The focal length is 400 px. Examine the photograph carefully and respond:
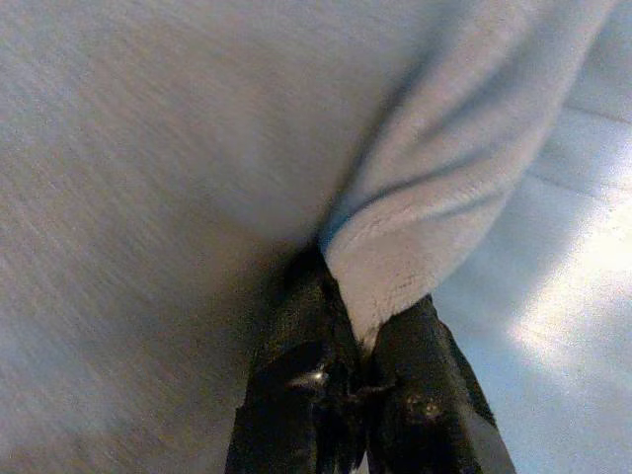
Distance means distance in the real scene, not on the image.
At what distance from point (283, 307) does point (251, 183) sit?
21 mm

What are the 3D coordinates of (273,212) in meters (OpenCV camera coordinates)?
(-0.008, -0.003, 0.070)

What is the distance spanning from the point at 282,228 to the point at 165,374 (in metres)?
0.033

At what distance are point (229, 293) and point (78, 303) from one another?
0.078 ft

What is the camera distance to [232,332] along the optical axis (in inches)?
2.93

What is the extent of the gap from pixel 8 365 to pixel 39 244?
0.066 feet

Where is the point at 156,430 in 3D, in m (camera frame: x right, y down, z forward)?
(-0.029, 0.036, 0.072)

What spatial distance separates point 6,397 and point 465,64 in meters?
0.091

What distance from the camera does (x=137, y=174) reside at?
0.060 metres

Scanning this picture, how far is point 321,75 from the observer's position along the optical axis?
0.062m

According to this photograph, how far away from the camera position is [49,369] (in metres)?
0.063

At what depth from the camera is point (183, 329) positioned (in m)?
0.070

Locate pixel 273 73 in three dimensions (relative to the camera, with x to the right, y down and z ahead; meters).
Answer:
(-0.007, -0.024, 0.061)

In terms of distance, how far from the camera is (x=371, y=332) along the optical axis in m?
0.066

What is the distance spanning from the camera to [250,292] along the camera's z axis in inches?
2.92

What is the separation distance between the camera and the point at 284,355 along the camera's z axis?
6.3cm

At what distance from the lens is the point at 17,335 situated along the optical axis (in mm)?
60

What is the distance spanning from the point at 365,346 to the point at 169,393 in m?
0.036
